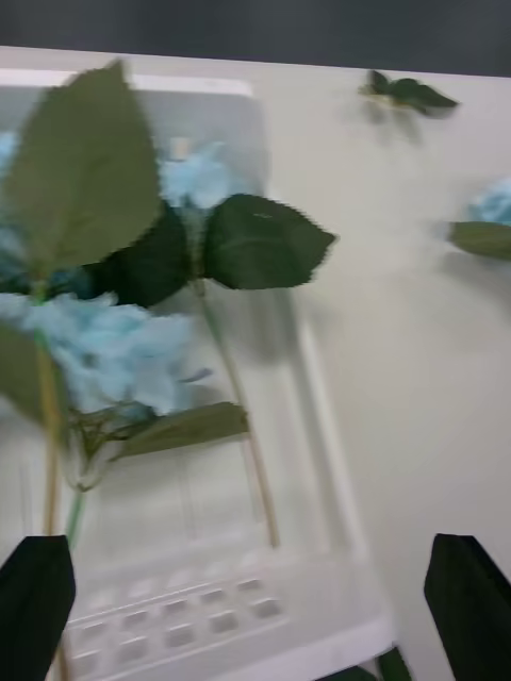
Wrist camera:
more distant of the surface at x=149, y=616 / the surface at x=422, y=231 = surface at x=422, y=231
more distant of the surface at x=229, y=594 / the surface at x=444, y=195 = surface at x=444, y=195
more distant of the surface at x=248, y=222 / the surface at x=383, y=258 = surface at x=383, y=258
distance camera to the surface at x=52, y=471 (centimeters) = 29
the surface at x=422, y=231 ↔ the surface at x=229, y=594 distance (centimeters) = 40
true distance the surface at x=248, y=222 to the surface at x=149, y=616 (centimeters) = 28
